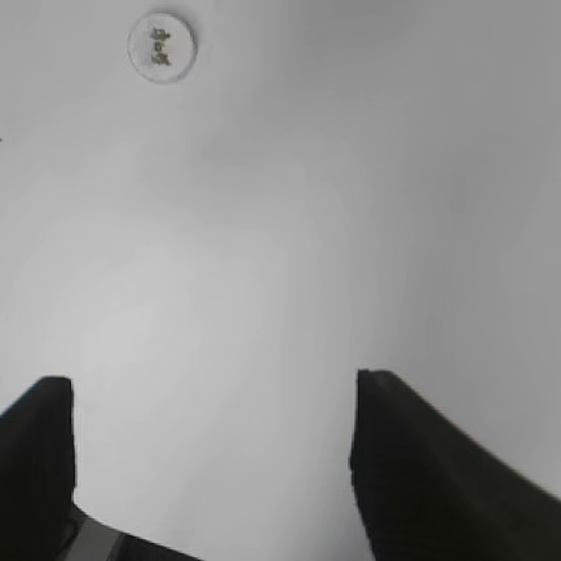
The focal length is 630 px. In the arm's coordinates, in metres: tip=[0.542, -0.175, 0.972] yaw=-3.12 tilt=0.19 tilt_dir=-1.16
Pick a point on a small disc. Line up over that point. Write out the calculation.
Small disc: pixel (162, 47)
Spot straight below the gripper: (236, 240)
Offset right in the image ≈ -0.033 m
Offset up in the image ≈ 0.087 m
Image right, in the arm's axes = (cos(yaw), sin(yaw)) = (cos(-3.12), sin(-3.12)) = (-1.000, -0.022)
Image up, in the arm's axes = (-sin(yaw), cos(yaw)) = (0.022, -1.000)
Move = offset right × image right + offset up × image up = -0.033 × (-1.000, -0.022) + 0.087 × (0.022, -1.000) = (0.035, -0.086) m
Goal = tip + move = (0.542, -0.175) + (0.035, -0.086) = (0.577, -0.261) m
Length of the move = √(0.035² + (-0.086)²) = 0.093 m
Already lined up (within 0.02 m)? 0.093 ≥ 0.02, so no
